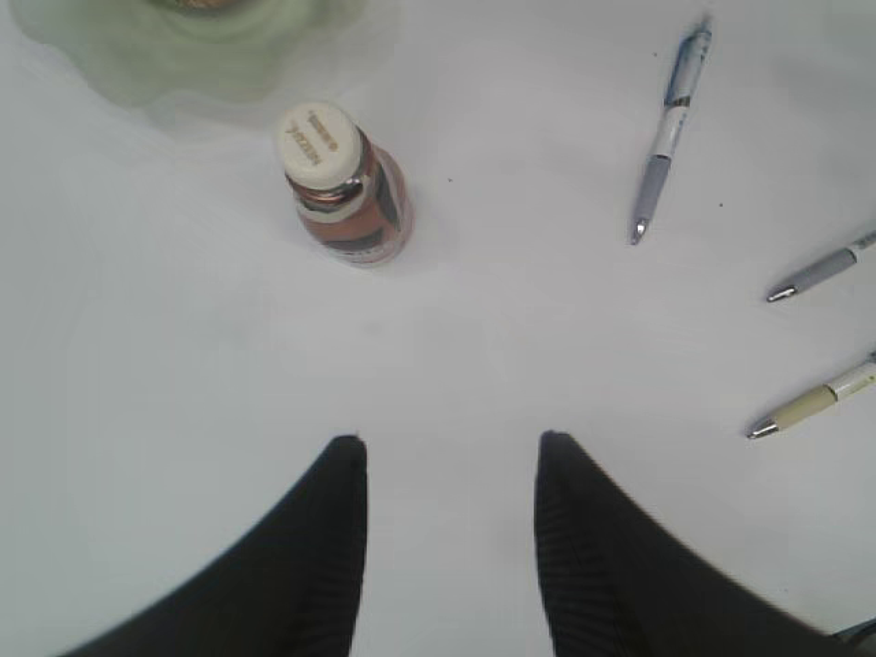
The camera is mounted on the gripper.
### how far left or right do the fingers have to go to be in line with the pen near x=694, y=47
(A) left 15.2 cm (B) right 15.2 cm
(B) right 15.2 cm

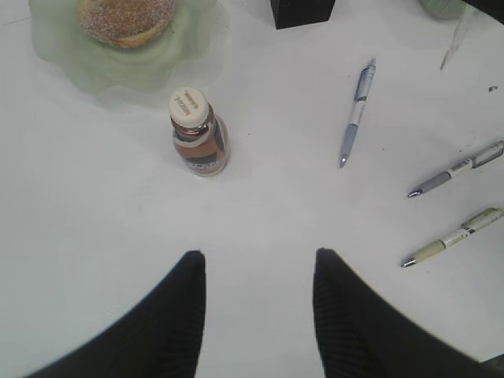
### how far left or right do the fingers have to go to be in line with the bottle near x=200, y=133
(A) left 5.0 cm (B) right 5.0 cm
(A) left 5.0 cm

